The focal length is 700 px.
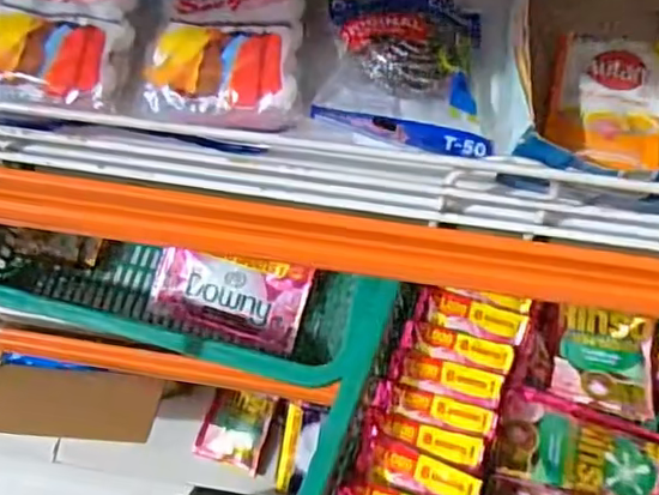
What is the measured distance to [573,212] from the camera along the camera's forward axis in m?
0.296

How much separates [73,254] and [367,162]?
32.4 cm

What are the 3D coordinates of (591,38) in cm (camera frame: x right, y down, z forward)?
(12.0, -9.6, 31.6)

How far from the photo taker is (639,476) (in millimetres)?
476

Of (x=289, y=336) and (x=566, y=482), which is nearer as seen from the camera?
(x=566, y=482)

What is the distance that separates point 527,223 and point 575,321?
8.19 inches

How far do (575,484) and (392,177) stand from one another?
283mm

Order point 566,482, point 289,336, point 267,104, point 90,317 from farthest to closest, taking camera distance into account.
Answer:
point 289,336, point 566,482, point 90,317, point 267,104

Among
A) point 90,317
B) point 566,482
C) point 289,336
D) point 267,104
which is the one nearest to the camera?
point 267,104

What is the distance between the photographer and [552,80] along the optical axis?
1.034 feet

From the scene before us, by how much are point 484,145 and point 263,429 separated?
52.1 centimetres

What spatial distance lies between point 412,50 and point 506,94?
0.051 metres

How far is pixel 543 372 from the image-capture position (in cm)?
51.4

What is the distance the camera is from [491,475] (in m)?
0.475

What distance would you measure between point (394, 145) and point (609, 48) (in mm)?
111

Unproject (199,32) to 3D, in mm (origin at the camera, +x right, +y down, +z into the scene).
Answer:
(-56, -93, 295)

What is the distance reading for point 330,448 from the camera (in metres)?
0.388

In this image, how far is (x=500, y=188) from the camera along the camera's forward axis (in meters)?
0.294

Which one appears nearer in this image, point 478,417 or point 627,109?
point 627,109

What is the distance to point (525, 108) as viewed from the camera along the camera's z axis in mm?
313

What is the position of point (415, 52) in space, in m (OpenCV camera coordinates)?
(0.037, -0.084, 0.296)

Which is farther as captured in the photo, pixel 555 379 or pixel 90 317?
pixel 555 379

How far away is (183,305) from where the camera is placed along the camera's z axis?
0.527m
